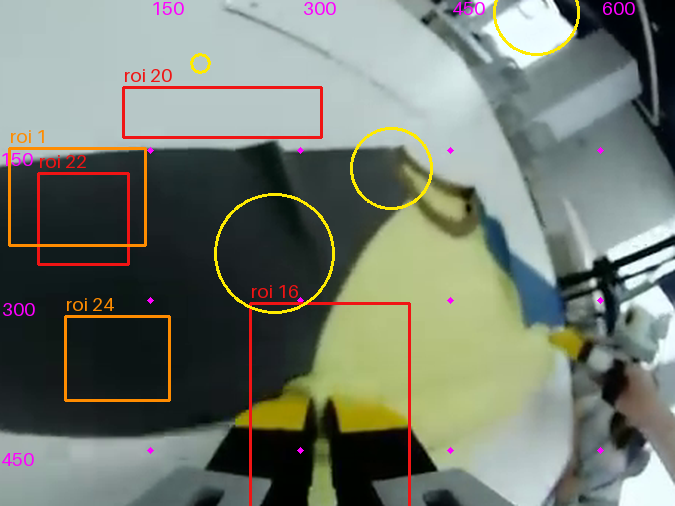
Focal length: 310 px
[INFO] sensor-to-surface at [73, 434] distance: 7 centimeters
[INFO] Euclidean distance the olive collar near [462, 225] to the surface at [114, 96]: 31 centimeters
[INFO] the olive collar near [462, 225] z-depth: 30 centimeters
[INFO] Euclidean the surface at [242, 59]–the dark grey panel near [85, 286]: 19 centimeters
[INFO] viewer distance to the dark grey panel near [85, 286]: 10 centimeters
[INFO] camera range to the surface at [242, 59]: 20 centimeters
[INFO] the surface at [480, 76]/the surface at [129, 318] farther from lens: The surface at [480, 76]
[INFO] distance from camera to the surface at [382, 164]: 26 centimeters
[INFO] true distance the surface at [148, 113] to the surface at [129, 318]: 11 centimeters
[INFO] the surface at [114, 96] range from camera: 13 centimeters
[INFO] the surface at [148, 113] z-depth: 14 centimeters
